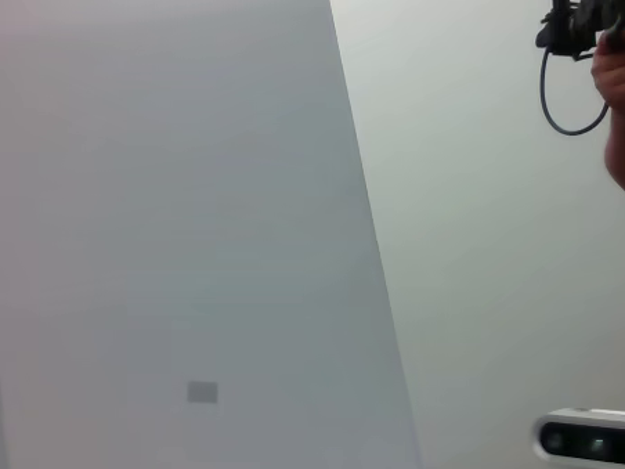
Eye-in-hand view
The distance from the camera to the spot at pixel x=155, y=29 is 880 mm.
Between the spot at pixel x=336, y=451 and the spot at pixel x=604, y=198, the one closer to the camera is the spot at pixel x=336, y=451.
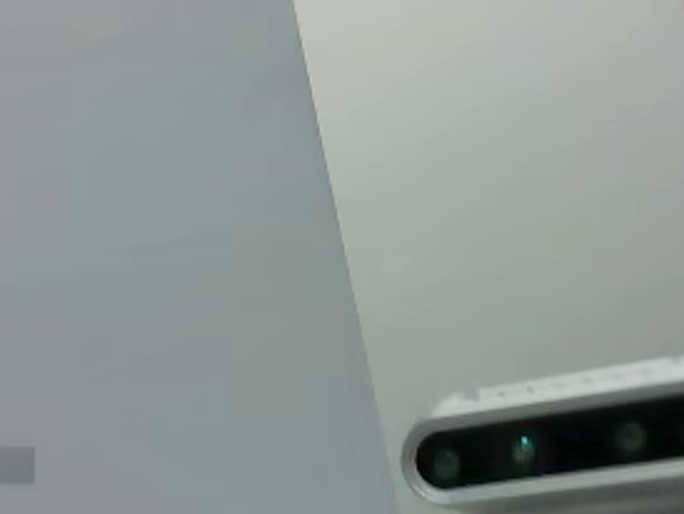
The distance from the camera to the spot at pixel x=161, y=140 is 815 mm.
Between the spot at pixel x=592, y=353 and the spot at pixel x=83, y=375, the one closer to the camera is the spot at pixel x=83, y=375.
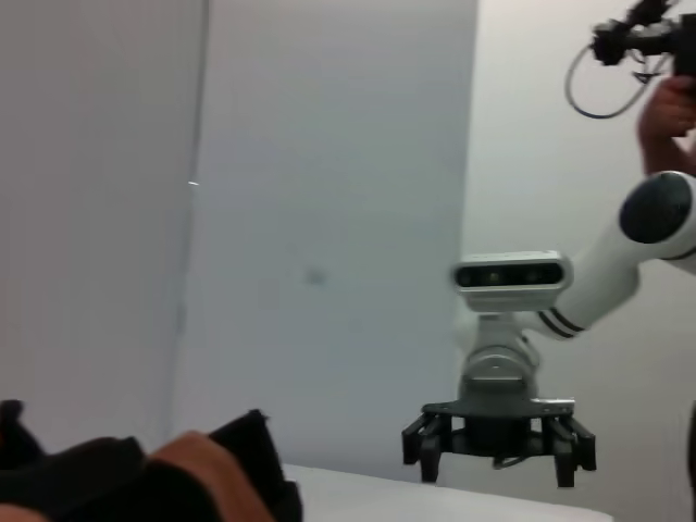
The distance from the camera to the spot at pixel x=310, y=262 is 958 mm.
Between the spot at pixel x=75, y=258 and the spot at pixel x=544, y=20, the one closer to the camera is the spot at pixel x=75, y=258.
